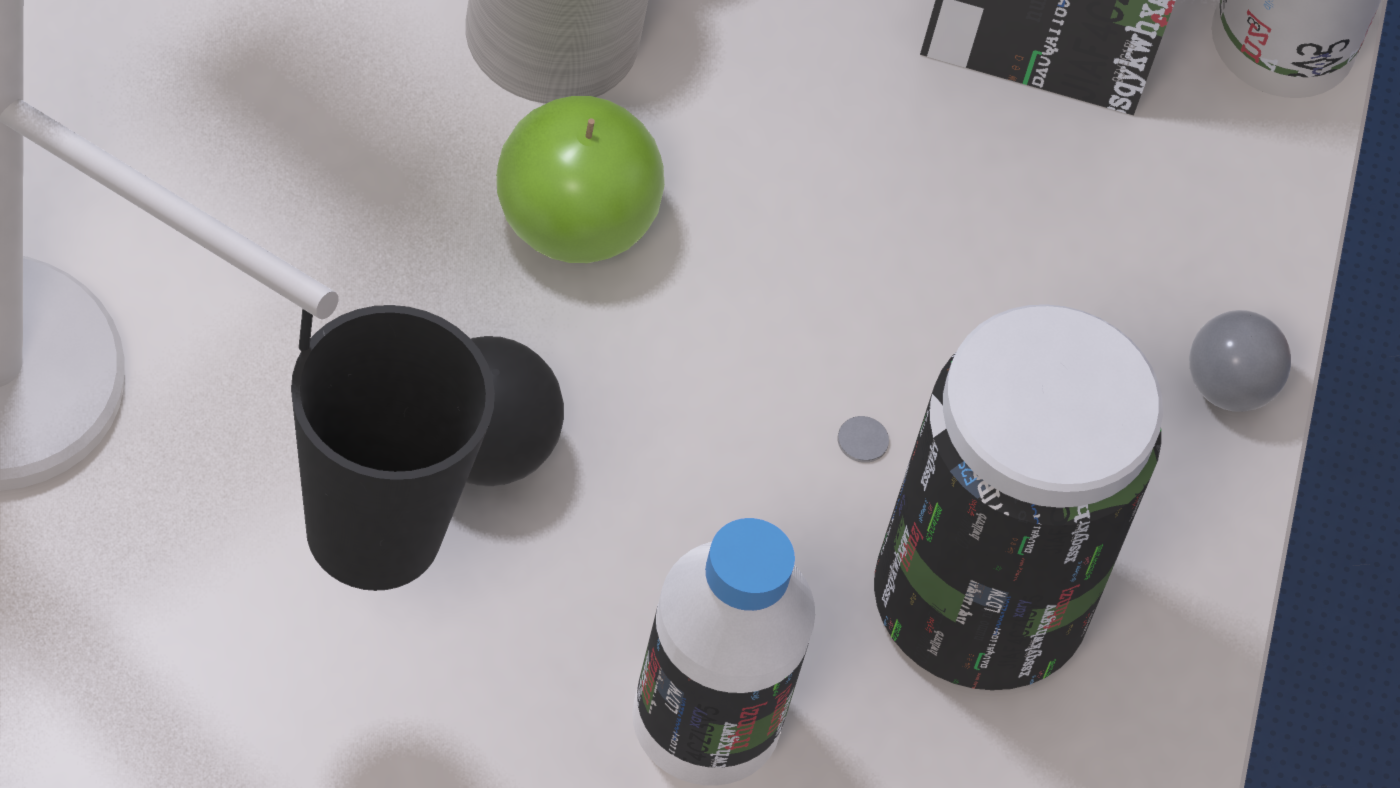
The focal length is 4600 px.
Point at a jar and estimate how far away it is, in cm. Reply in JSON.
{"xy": [1018, 496], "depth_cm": 161.6}
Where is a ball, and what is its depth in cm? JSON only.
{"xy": [1240, 360], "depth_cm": 178.3}
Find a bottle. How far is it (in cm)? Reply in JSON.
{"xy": [724, 655], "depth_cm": 162.2}
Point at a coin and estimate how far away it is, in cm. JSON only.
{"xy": [863, 439], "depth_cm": 178.4}
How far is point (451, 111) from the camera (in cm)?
184.1
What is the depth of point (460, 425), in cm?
157.2
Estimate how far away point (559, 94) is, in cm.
184.3
